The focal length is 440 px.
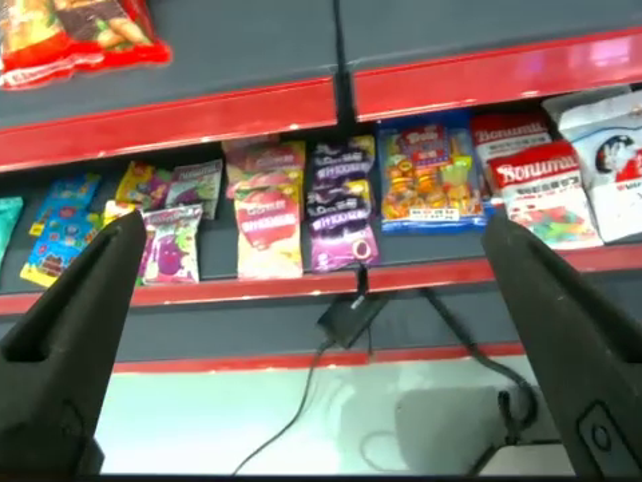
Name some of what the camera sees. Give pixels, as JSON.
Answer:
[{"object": "cable", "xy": [321, 347]}]

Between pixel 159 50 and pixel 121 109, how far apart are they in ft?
0.22

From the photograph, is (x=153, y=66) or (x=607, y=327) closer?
(x=607, y=327)

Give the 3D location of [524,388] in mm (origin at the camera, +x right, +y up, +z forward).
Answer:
(475, -348, 1055)

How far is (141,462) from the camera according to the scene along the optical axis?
1102 mm

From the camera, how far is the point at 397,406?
107.4 centimetres

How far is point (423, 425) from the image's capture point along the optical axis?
41.48 inches

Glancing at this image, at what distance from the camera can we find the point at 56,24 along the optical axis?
1.229 feet

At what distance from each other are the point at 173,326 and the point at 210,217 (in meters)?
0.48

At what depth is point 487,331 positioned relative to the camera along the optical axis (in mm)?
1062

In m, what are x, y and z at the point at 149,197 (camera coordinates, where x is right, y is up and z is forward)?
(-0.341, 0.084, 0.844)

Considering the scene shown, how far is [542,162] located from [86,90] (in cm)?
65.9

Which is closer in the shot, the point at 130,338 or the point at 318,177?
the point at 318,177

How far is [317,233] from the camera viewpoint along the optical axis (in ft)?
2.46

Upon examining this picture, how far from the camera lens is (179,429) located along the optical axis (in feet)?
3.68

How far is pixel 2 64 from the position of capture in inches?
16.07

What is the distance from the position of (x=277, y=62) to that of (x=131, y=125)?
0.14 m

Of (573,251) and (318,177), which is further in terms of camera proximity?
(318,177)
